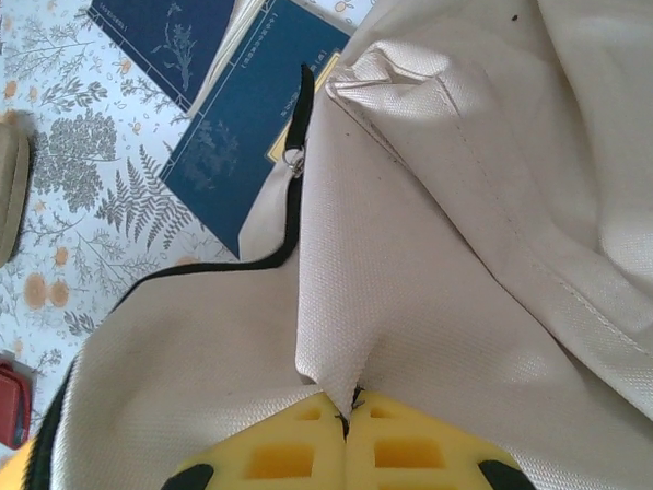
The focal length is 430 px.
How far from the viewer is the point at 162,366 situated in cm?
10.8

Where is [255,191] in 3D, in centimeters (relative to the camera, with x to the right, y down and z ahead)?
(-5.5, -4.1, 33.5)

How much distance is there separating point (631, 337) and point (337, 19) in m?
0.29

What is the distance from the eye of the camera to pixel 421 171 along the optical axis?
211 millimetres

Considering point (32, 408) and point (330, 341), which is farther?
point (32, 408)

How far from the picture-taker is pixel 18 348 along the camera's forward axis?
1.556 ft

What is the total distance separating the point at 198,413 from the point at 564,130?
24.2 centimetres

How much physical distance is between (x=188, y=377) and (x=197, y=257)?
0.28 m

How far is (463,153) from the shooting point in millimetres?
219

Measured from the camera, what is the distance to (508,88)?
0.24m

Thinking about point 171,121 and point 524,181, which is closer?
point 524,181

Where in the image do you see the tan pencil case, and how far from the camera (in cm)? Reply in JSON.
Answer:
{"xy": [1, 195], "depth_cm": 45.7}

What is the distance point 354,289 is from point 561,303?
0.14 meters

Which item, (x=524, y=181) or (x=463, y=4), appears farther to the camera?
(x=463, y=4)

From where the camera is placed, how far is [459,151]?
21.8 cm

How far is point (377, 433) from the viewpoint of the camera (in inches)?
2.78

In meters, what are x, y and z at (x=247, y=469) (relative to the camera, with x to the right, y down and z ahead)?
(-0.012, 0.034, 0.064)

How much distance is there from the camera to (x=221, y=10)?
34.3 centimetres
